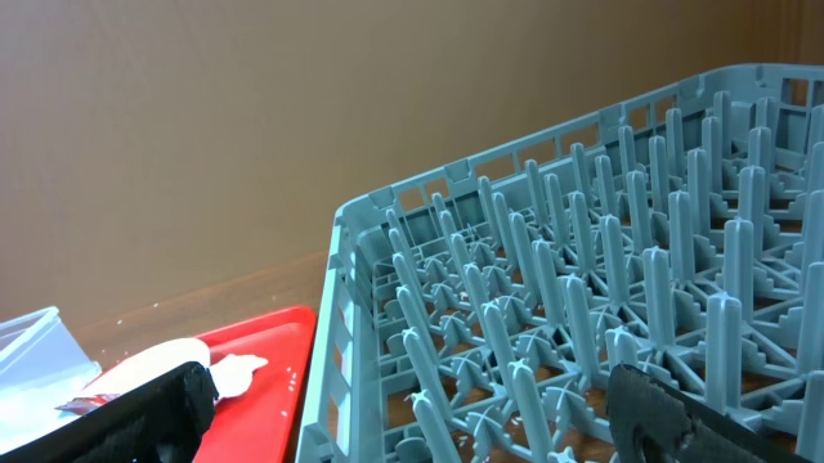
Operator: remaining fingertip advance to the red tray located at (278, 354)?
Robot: Around 27.2 centimeters.
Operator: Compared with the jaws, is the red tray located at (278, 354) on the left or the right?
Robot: Left.
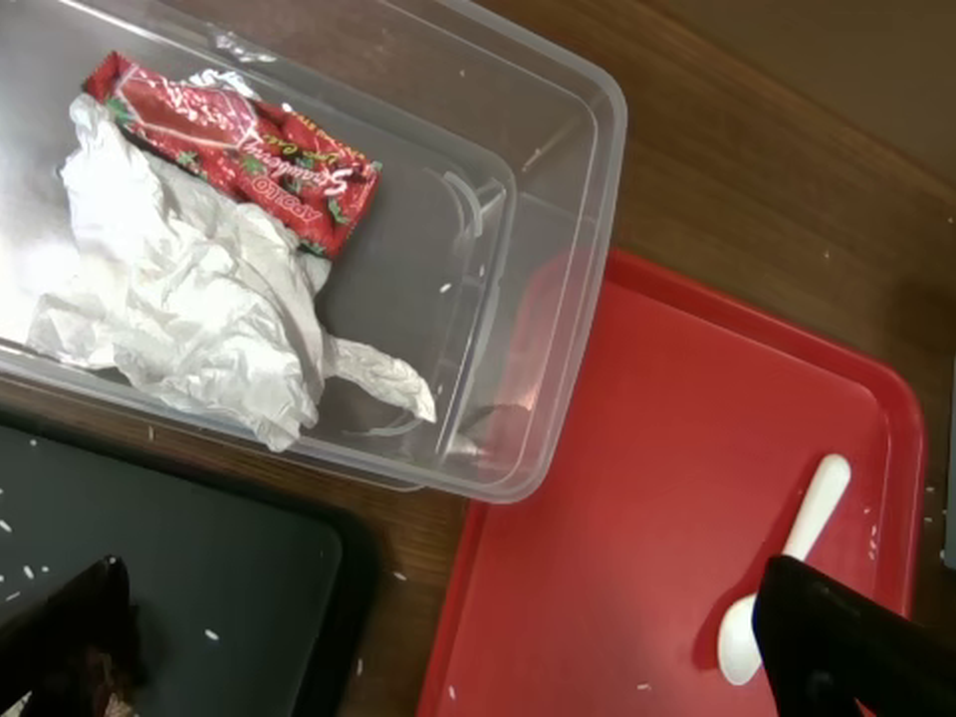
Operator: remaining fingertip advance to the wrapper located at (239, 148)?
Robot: Around 24.7 centimeters.
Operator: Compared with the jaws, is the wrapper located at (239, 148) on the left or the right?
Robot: Left.
